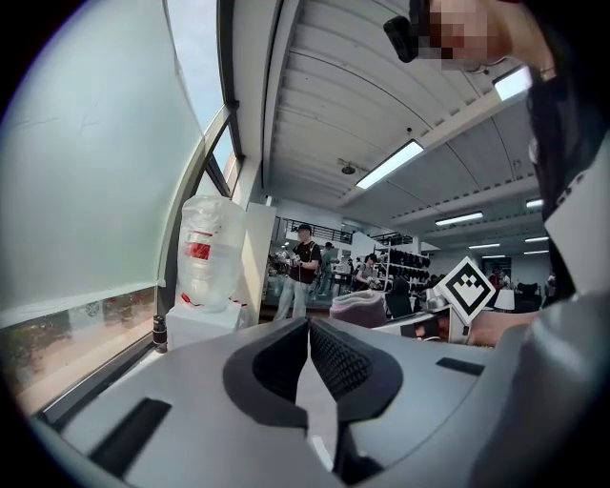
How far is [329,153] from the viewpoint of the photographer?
197.6 cm

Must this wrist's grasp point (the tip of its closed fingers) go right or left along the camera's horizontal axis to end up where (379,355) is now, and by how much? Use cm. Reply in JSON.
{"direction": "right", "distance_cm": 2.8}

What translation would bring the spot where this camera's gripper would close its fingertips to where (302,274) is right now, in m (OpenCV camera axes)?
(-0.061, 0.349, 1.868)

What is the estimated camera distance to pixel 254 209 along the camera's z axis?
6.094 feet

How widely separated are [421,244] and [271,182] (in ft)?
15.54

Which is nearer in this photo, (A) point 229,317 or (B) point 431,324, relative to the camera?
(B) point 431,324

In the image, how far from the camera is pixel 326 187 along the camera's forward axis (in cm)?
292.4

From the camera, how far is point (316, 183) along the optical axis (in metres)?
2.85

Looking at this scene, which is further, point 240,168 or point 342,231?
point 342,231

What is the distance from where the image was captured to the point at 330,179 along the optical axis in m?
2.64

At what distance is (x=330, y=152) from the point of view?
192.7cm

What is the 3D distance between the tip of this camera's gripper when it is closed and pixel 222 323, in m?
0.54

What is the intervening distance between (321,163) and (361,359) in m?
2.62

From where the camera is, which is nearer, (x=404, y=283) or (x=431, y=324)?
(x=431, y=324)

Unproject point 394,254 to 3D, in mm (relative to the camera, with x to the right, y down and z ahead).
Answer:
(2144, 215, 3206)

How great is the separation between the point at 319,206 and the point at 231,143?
87.97 inches

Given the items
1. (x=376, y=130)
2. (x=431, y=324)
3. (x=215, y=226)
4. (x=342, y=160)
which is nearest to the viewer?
(x=431, y=324)

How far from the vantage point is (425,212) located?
2.81 m

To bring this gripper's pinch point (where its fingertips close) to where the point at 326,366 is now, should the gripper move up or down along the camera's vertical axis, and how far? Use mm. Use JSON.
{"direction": "down", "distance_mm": 30}

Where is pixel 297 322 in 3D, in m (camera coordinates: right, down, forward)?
(-0.006, 0.056, 0.098)

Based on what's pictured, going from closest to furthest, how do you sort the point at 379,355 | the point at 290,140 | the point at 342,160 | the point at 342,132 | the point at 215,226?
1. the point at 379,355
2. the point at 215,226
3. the point at 342,132
4. the point at 290,140
5. the point at 342,160

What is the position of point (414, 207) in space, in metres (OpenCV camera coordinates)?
(2.528, -0.916, 2.865)

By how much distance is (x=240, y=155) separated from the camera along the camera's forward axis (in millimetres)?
1839

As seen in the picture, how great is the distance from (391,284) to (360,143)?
301.2cm

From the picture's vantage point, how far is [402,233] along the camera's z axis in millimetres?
3784

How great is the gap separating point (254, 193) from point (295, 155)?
3.012ft

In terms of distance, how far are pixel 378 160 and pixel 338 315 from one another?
243.6 cm
